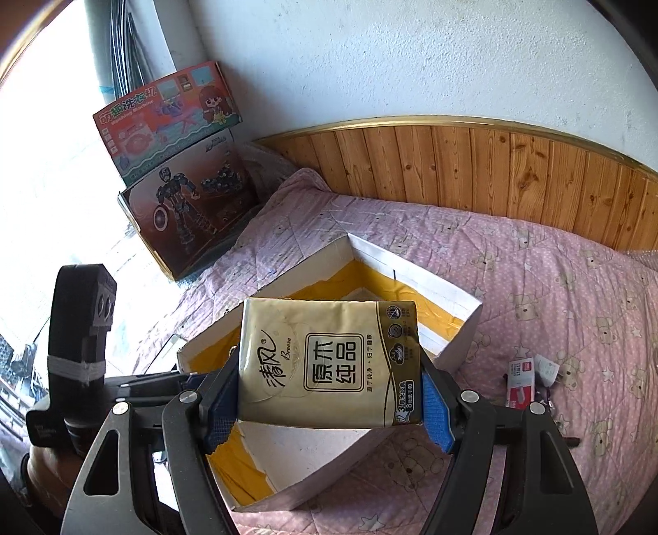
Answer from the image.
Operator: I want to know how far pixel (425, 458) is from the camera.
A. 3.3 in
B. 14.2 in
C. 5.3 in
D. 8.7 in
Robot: D.
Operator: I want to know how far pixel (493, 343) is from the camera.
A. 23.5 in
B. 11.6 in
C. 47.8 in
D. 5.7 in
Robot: B.
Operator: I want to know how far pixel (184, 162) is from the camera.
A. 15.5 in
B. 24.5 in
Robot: B.
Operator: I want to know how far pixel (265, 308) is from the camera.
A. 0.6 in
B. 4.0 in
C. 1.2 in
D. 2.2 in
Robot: B.
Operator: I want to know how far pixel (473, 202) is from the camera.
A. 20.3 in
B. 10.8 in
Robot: A.
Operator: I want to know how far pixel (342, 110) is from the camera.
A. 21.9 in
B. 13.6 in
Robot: A.
